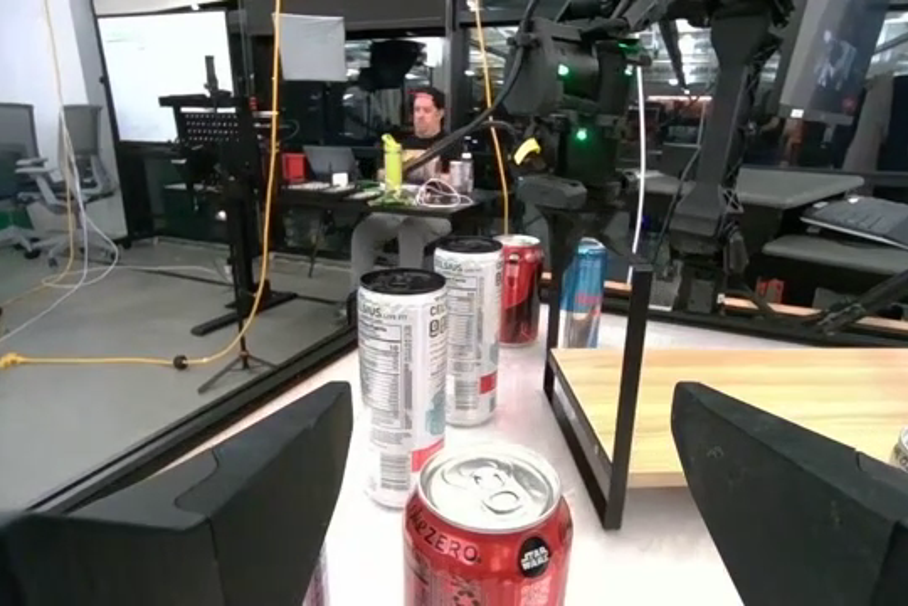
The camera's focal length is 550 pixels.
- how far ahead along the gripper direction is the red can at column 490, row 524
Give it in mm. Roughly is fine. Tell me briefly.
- 70 mm in the pointing direction.
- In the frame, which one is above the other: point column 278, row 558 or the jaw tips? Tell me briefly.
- The jaw tips appear above point column 278, row 558 in the frame.
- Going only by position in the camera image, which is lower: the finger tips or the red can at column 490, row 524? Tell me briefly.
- The red can at column 490, row 524 is lower in the camera image.
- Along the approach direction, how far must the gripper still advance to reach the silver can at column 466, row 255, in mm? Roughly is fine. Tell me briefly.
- Approximately 322 mm.
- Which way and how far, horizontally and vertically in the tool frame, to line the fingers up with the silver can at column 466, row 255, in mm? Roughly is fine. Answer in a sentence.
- It's 5 mm to the left and 52 mm down in the gripper's frame.
